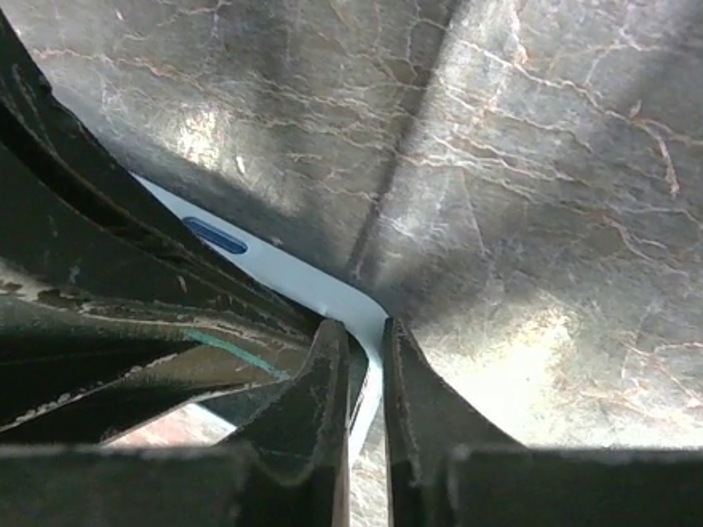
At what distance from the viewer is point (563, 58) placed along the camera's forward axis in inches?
3.83

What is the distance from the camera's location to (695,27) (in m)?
0.085

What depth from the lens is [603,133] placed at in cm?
10.1

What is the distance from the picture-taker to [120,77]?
0.499ft

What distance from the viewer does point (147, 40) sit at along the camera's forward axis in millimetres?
140

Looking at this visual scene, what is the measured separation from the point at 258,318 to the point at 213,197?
0.152 feet

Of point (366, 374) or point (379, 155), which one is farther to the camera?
point (366, 374)

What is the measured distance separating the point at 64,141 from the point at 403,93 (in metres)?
0.058

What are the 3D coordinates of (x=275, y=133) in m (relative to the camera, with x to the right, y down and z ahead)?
(-0.017, -0.029, 0.138)

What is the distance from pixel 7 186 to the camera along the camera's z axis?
7.6 centimetres

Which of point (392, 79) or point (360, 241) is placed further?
point (360, 241)

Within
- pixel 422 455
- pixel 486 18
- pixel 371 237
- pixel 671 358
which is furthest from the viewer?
pixel 371 237

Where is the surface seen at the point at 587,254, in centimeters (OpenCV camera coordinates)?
(4.5, -0.2, 11.6)

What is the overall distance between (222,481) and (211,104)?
4.70 inches

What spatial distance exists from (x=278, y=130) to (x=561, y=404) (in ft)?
0.294

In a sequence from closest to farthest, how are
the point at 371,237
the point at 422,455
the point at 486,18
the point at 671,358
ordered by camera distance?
1. the point at 422,455
2. the point at 486,18
3. the point at 671,358
4. the point at 371,237

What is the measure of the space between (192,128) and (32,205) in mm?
74

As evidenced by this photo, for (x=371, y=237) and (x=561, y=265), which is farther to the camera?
(x=371, y=237)

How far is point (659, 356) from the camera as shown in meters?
0.122

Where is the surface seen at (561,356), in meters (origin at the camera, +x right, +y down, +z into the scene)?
(0.046, 0.020, 0.135)

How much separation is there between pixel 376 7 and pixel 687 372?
0.092m

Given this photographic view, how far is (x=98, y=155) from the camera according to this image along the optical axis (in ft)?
0.342

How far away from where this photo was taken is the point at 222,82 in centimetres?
13.7
